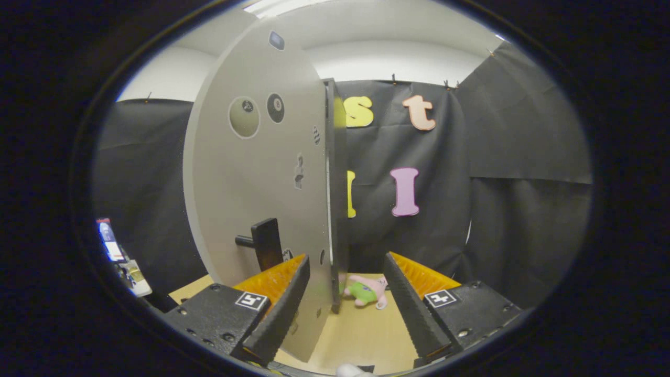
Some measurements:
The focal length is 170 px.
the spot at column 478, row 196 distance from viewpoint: 69 centimeters
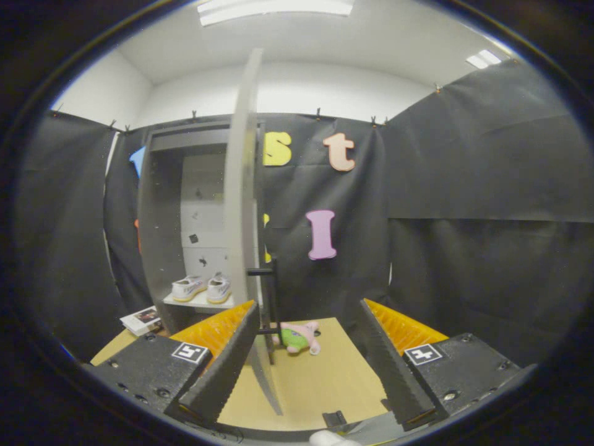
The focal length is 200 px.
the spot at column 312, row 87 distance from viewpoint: 115 centimeters
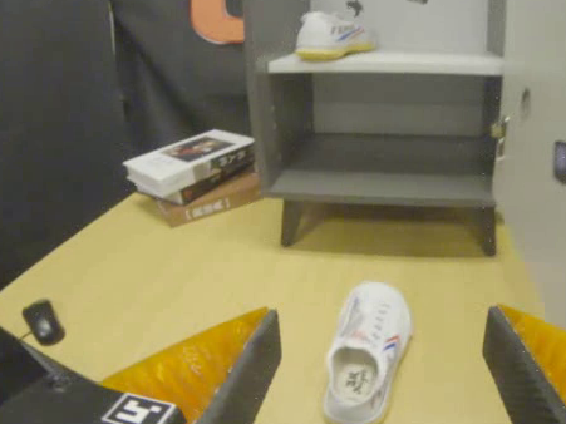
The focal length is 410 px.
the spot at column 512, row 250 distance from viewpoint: 60 centimeters
